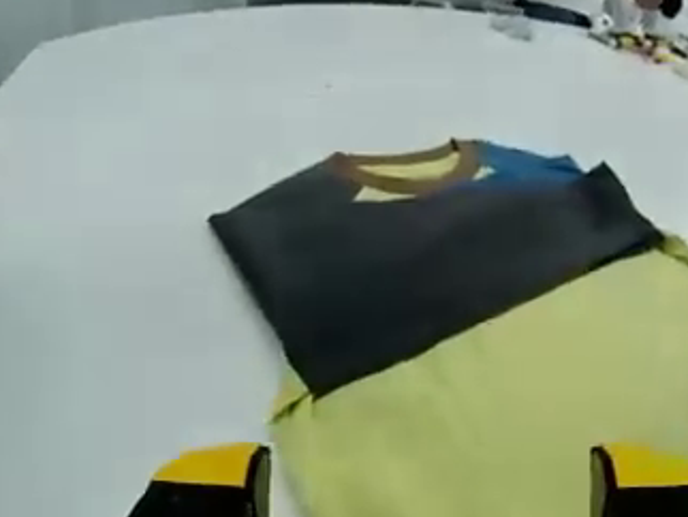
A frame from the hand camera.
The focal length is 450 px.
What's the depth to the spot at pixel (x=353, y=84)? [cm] approximately 51.8 centimetres
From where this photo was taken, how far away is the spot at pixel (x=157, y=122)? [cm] approximately 41.7 centimetres
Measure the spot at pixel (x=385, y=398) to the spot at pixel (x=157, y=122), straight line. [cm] approximately 36.1 centimetres
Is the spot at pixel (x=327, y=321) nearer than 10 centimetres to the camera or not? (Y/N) N
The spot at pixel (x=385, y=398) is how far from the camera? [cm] approximately 20.1 centimetres
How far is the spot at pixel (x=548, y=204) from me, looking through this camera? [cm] approximately 32.9 centimetres
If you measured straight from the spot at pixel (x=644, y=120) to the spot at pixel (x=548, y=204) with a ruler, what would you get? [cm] approximately 41.4 centimetres
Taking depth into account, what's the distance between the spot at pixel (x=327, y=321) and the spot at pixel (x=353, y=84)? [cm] approximately 37.5 centimetres
